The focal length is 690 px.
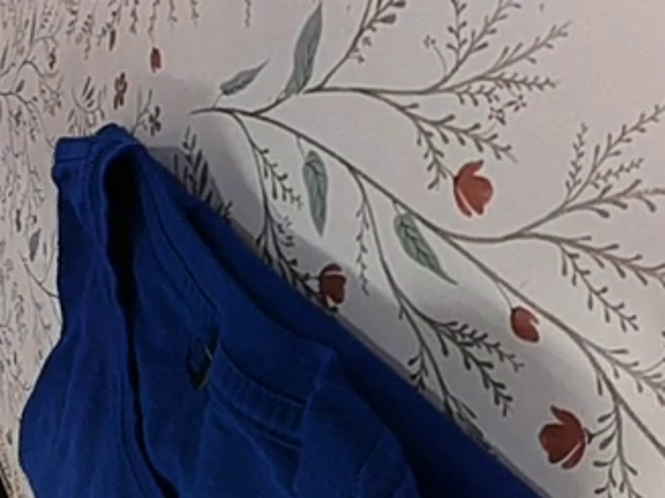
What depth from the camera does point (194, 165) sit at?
24.4 cm

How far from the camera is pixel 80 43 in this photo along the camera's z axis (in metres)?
0.352

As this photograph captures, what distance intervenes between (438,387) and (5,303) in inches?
17.47

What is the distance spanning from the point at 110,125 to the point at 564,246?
9.41 inches

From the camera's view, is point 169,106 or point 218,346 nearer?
point 218,346

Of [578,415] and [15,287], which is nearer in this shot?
[578,415]

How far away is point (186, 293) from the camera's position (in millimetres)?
213

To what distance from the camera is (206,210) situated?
218 millimetres

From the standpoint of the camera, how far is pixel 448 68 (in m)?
0.151

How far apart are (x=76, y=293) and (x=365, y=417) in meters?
0.202

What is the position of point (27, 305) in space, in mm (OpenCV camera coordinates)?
(-209, 36, 444)

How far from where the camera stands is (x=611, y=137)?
12.0 cm

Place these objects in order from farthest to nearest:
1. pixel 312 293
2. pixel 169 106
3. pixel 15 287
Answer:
pixel 15 287 > pixel 169 106 > pixel 312 293

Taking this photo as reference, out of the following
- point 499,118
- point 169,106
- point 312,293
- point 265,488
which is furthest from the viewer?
point 169,106

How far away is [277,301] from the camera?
18.4 centimetres

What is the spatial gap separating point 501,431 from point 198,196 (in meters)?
0.144

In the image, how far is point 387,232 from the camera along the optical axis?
16.7cm

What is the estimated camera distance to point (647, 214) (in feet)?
0.377

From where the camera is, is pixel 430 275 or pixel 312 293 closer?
pixel 430 275

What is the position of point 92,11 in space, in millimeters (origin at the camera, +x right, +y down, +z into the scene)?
(-127, -127, 340)

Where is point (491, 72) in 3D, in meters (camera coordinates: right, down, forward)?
(0.033, -0.038, 0.142)

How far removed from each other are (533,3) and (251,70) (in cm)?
10.6

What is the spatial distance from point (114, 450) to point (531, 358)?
18.3 centimetres
